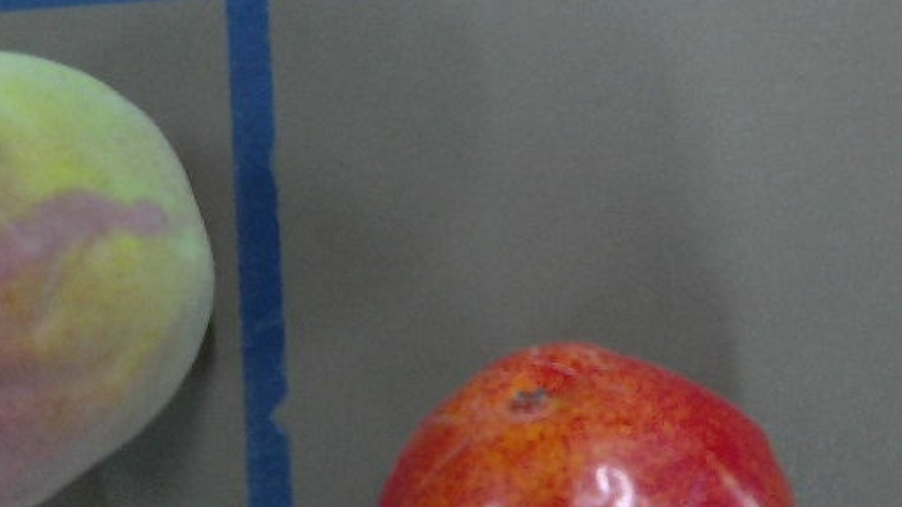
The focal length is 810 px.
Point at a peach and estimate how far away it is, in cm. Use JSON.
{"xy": [92, 257], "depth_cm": 13.1}
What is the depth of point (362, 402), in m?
0.18
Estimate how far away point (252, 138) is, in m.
0.19
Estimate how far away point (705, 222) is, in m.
0.19
